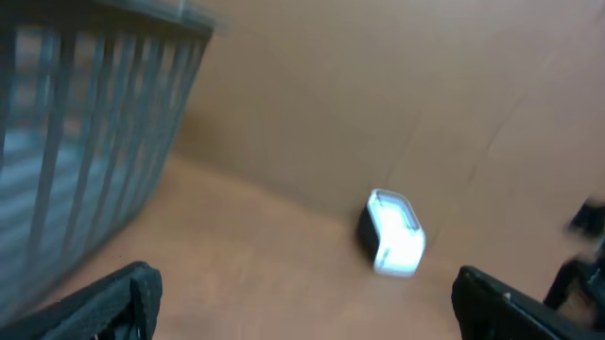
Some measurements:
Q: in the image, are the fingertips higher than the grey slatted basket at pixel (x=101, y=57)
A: no
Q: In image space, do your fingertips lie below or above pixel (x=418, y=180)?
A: below
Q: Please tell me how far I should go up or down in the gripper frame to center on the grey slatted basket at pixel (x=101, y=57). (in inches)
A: up: 2 in
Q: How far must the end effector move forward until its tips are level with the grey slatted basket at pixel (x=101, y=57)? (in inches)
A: 5 in
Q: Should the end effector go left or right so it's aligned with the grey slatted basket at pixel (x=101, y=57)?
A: left
